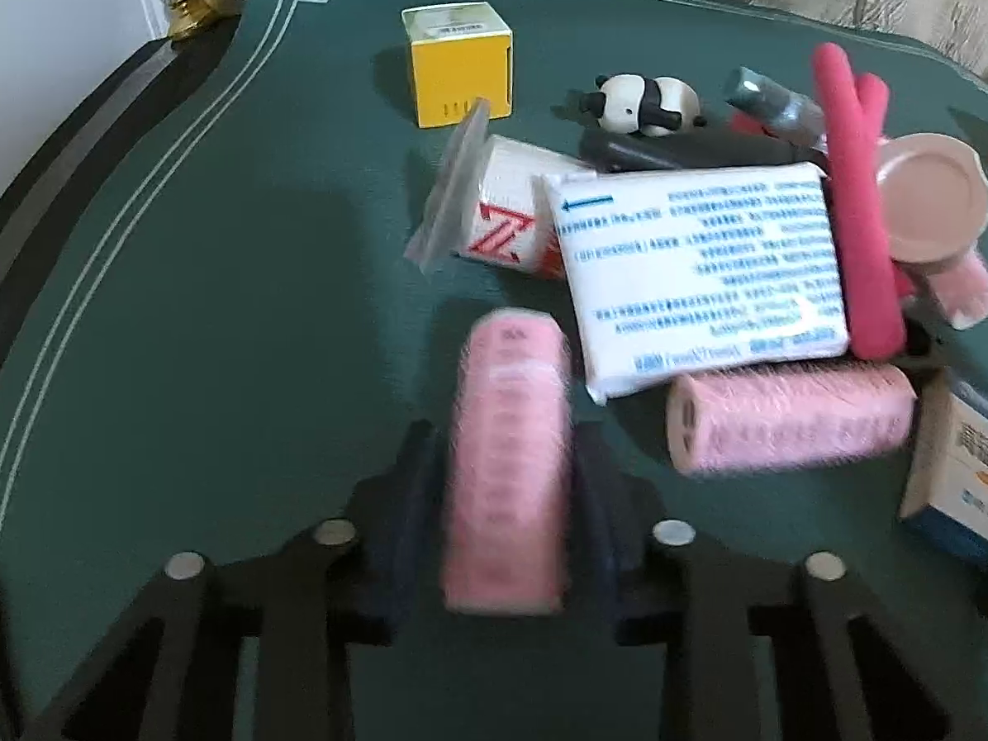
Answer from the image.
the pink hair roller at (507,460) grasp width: 1.1 inches
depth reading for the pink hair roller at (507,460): 4.0 inches
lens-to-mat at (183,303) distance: 6.3 inches
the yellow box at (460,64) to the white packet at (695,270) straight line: 5.7 inches
